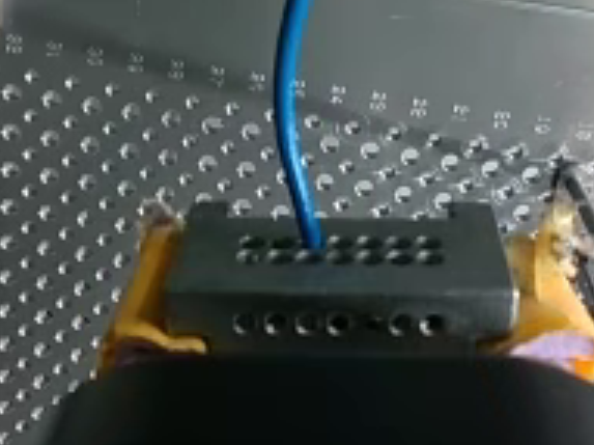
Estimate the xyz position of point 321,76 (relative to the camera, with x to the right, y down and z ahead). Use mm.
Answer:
(12, -71, 448)

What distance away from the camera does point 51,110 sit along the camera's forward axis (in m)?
0.470

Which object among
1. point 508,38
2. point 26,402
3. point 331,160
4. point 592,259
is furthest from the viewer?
point 26,402

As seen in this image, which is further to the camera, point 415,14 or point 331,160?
point 331,160

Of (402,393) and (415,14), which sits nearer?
(402,393)

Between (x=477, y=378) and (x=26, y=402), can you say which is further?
(x=26, y=402)

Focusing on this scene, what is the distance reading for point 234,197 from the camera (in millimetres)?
475

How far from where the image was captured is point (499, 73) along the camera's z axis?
17.19 inches

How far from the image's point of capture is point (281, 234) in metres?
0.123

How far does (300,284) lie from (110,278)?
1.305ft

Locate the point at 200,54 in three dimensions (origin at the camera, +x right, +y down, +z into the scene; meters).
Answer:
(-0.047, -0.081, 0.451)

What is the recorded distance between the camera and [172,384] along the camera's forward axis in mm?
85

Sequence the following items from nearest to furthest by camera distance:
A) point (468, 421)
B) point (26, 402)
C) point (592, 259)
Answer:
point (468, 421) → point (592, 259) → point (26, 402)

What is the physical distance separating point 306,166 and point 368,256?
1.140ft

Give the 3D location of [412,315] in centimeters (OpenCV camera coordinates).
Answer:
(1.4, 1.1, 11.4)

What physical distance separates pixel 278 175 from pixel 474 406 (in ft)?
1.282

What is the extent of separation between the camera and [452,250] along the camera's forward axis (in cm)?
11.9

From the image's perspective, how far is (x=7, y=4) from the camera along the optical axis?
1.492 ft

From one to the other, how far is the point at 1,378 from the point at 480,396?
48.8 centimetres

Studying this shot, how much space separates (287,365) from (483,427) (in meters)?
0.019

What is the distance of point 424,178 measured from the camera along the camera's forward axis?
0.460 metres

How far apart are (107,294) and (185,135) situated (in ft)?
0.327

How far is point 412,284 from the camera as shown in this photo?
0.114 m
